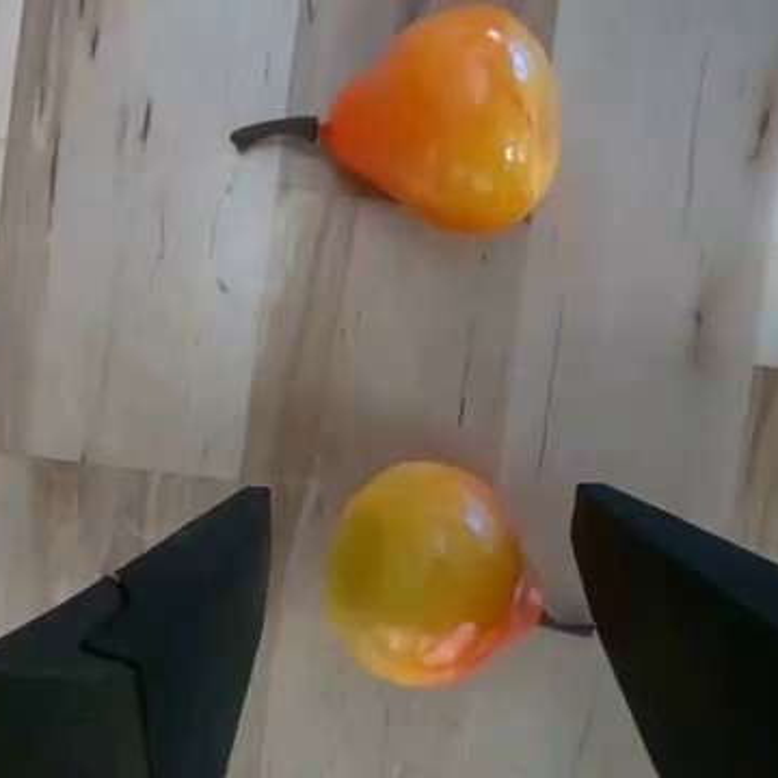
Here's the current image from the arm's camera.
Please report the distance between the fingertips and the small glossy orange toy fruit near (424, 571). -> 1.4 cm away.
